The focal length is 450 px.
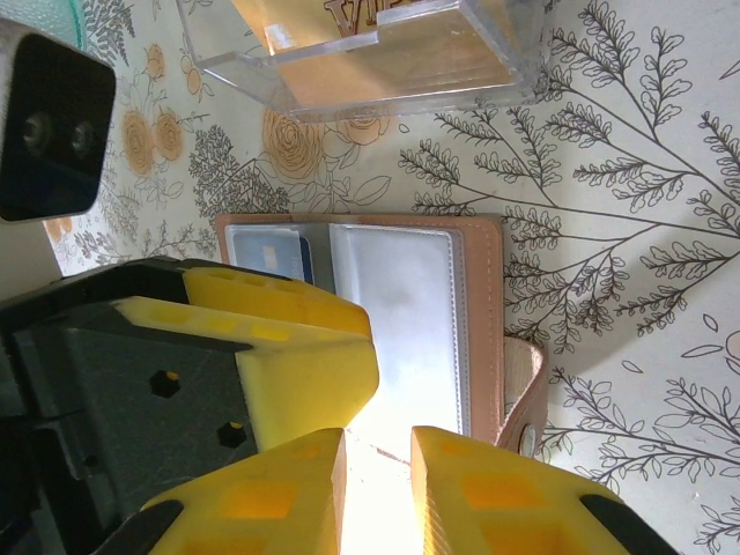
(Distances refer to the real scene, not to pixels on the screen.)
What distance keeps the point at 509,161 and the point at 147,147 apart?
23.4 cm

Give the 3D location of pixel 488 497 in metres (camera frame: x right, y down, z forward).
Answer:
(0.018, 0.035, 0.072)

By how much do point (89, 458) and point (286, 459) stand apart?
5.9cm

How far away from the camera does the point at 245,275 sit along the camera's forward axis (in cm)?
15.4

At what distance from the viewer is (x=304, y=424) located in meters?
0.106

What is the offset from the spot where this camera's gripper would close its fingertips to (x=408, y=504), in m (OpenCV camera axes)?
(0.015, 0.068, 0.111)

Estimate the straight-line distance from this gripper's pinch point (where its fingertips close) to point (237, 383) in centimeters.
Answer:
3.3

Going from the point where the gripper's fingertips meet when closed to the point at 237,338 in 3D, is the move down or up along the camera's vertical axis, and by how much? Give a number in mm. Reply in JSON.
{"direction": "up", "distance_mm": 22}

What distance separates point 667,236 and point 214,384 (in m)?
0.118

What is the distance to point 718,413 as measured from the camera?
12.0 cm

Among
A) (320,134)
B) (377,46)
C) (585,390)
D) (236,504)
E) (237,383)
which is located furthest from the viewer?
(320,134)

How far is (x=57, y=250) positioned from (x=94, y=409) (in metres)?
0.427

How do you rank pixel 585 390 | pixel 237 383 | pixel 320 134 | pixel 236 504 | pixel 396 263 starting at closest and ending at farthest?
1. pixel 236 504
2. pixel 237 383
3. pixel 585 390
4. pixel 396 263
5. pixel 320 134

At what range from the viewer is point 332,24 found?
0.138 m

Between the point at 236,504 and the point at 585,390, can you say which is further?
the point at 585,390

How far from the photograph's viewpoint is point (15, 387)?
0.311 ft

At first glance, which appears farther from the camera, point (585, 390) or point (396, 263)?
point (396, 263)

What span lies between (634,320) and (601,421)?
0.035 metres

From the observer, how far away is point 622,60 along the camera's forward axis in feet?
0.374

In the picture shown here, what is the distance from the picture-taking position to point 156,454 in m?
0.102

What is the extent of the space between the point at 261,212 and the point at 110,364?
0.135 meters

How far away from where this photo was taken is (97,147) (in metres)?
0.131

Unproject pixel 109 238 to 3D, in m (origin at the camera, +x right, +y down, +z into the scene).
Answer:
(-0.207, -0.030, 0.350)

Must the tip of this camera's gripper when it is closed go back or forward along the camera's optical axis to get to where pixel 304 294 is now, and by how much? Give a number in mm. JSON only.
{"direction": "forward", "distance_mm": 56}

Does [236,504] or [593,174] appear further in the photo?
[593,174]

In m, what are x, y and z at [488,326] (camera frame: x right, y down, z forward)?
(0.039, 0.017, 0.152)

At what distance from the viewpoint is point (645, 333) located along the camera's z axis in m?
0.126
